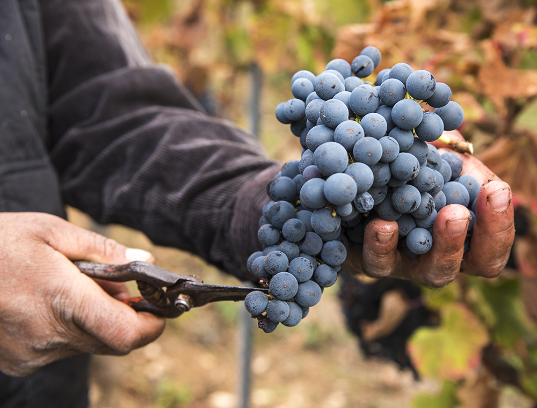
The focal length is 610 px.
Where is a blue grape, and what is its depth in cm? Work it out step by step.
Position in the image: (331, 158)
Endpoints: (313, 153), (348, 162)
Span in the image = sqrt((348 - 313)^2 + (162 - 153)^2) = 36 px
Physical span: about 1.5 cm
Distance from the camera = focal length * physical span / span in the image = 610 * 1.5 / 36 = 25.4 cm
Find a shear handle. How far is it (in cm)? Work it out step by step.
Position in the image: (131, 272)
Endpoints: (75, 264), (193, 279)
Span in the image = sqrt((193 - 75)^2 + (279 - 264)^2) = 119 px
Physical span: about 6.0 cm
Distance from the camera = focal length * physical span / span in the image = 610 * 6.0 / 119 = 30.8 cm
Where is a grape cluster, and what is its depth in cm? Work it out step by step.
Position in the image: (354, 177)
Endpoints: (260, 325), (423, 70)
Span in the image = sqrt((423 - 260)^2 + (325 - 70)^2) = 303 px
Physical span: about 13.3 cm
Distance from the camera = focal length * physical span / span in the image = 610 * 13.3 / 303 = 26.8 cm
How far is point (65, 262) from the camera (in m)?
0.323
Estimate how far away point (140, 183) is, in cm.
42.0
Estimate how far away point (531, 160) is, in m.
0.454
